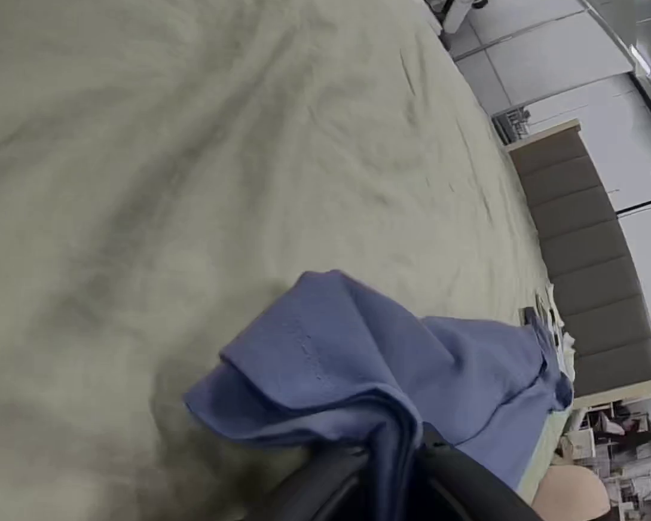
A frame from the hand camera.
the depth at pixel 177,111? Use mm. Return JSON. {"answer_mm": 108}
What's the camera depth reading for pixel 369,102? Use mm. Return JSON. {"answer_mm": 244}
Pixel 222,92 is how far from the camera? Use mm. Return JSON. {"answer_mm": 127}
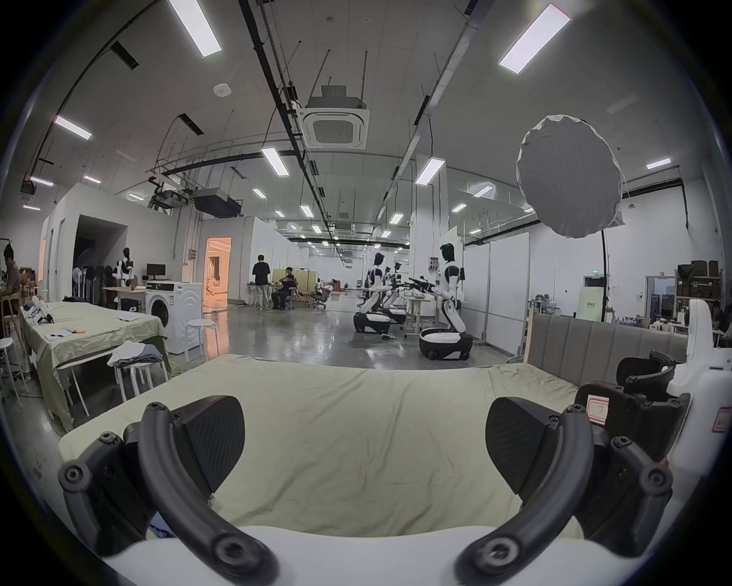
the depth at pixel 350,370? Use mm. Return JSON. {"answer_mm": 1126}
What's the camera depth reading for pixel 228,146? Use mm. Return JSON. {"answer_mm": 4824}
Pixel 199,266 is how far from the camera? Use mm. Return JSON. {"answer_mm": 6402}
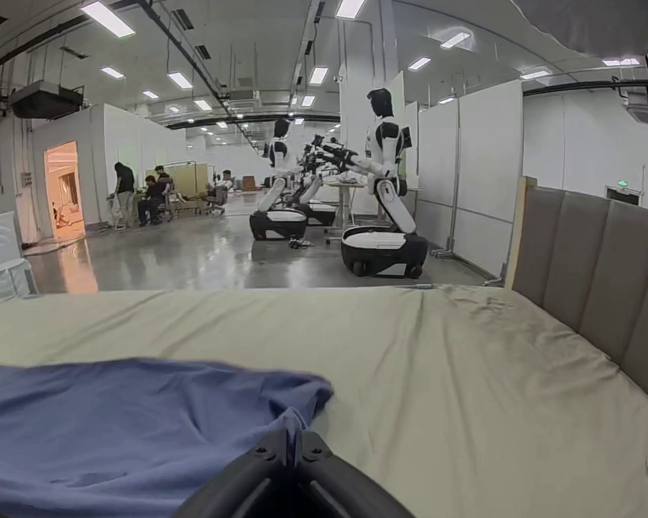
the depth at pixel 60,252? Use mm. Return JSON. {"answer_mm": 3866}
What's the camera depth reading for pixel 421,140? Use mm. Return JSON. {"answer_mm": 3861}
Pixel 471,174 is how far from the camera? Use mm. Return JSON. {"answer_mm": 2793}
